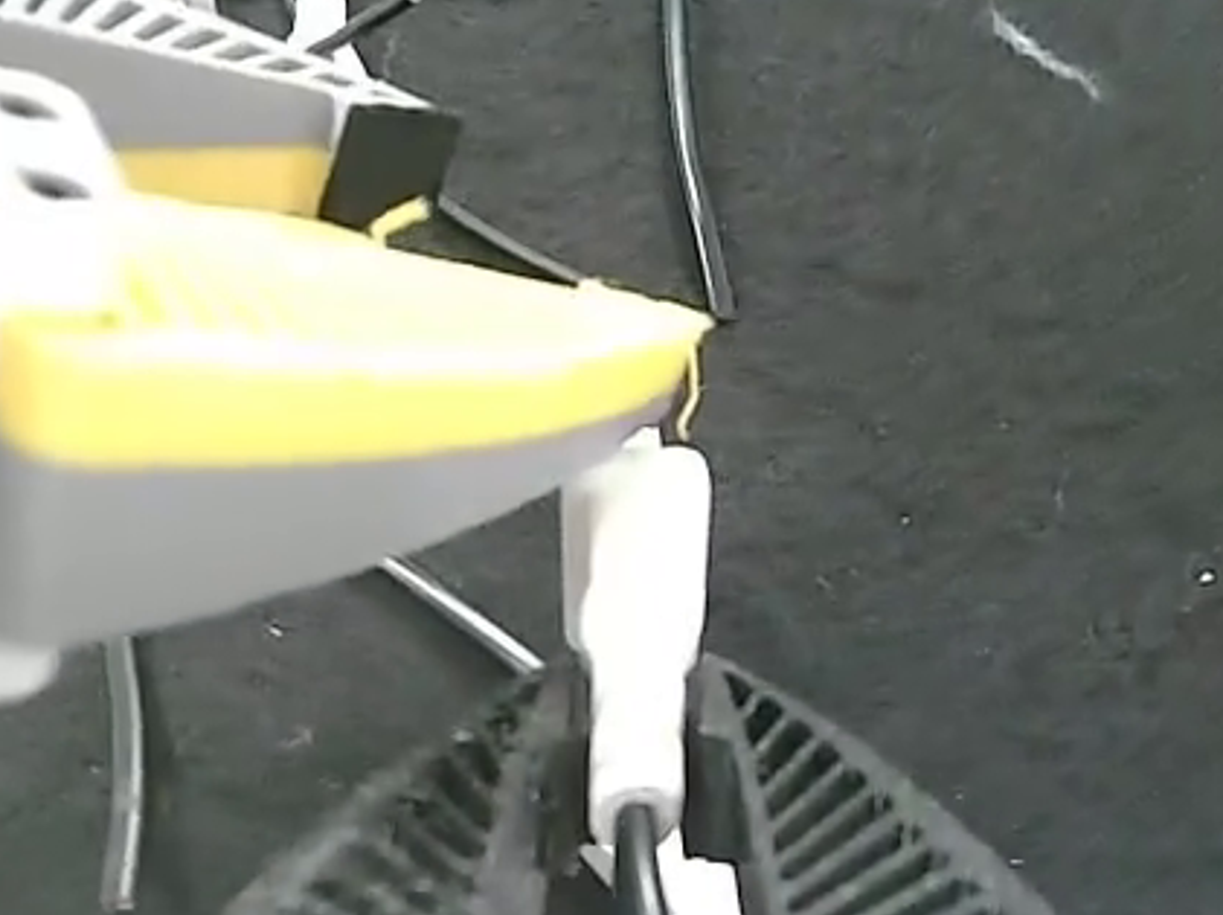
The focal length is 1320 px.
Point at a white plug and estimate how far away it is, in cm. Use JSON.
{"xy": [640, 512], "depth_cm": 12.8}
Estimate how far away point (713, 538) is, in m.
0.23
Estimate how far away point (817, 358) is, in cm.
24.7
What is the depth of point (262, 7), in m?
0.28
